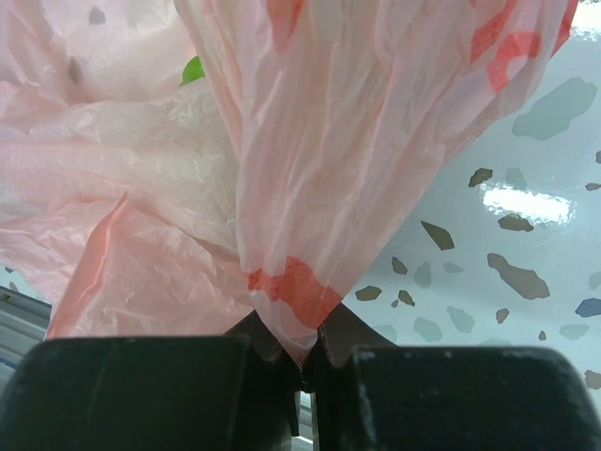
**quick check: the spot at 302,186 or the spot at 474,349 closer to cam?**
Going with the spot at 474,349.

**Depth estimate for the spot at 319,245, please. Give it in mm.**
It's 90 mm away.

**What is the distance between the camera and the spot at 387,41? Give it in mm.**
Roughly 88 mm from the viewpoint.

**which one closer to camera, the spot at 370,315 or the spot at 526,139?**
That would be the spot at 526,139.

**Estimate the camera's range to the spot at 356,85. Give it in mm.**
Its depth is about 90 mm.

